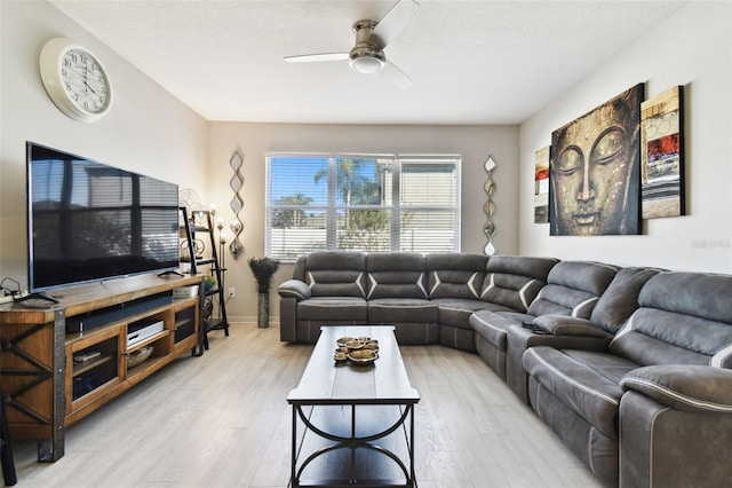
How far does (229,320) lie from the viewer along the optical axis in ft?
14.9

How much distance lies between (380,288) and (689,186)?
2911 mm

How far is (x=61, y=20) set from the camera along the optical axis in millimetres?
2330

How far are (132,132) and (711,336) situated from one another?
14.4ft

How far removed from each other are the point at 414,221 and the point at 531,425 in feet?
9.84

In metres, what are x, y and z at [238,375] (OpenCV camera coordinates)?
(-1.10, 1.13, 2.84)

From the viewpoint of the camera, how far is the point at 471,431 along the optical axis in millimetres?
2010

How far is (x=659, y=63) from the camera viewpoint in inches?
94.4

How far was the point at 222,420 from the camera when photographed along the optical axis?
213cm

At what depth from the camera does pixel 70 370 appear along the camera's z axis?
6.04 feet

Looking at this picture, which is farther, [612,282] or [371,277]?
[371,277]

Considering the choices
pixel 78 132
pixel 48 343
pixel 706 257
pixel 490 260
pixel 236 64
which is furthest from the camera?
pixel 490 260

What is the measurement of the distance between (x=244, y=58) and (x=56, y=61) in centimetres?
126

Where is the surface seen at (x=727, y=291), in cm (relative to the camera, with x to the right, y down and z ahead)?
(183, 24, 166)

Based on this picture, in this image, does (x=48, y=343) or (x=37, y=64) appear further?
(x=37, y=64)

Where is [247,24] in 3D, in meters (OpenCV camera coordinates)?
(-0.86, -1.59, 2.39)

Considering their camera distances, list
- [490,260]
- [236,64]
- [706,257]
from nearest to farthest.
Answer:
1. [706,257]
2. [236,64]
3. [490,260]

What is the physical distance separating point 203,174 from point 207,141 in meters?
0.48

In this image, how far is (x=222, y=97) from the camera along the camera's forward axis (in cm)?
371

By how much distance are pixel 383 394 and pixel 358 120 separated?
3719 millimetres

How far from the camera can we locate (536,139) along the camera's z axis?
13.6ft

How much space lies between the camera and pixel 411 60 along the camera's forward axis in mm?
2885

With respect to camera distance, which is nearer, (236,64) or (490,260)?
(236,64)
